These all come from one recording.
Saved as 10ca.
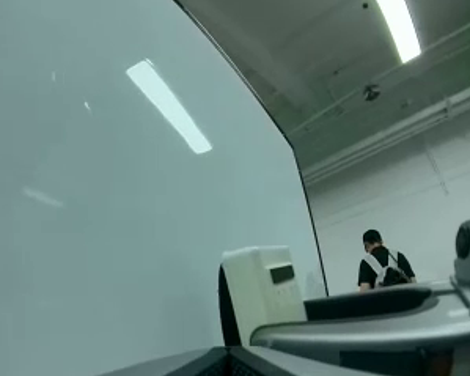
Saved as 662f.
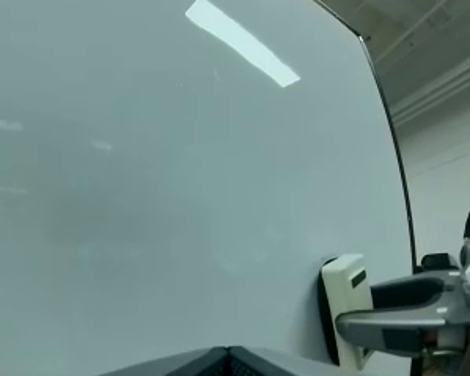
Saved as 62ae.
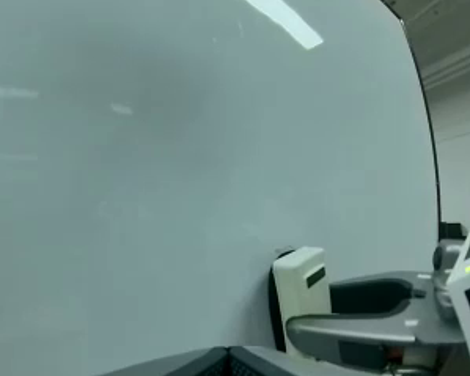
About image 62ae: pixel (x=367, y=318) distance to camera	0.14 m
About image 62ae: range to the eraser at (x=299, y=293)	0.17 m
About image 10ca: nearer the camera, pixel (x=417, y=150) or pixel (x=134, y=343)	pixel (x=134, y=343)
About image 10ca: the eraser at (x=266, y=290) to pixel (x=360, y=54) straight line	3.43 m
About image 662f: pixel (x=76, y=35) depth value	0.16 m
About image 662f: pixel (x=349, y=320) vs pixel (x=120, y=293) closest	pixel (x=120, y=293)
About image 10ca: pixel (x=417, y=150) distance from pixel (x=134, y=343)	4.12 m
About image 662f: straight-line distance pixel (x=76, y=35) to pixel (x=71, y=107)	0.08 m
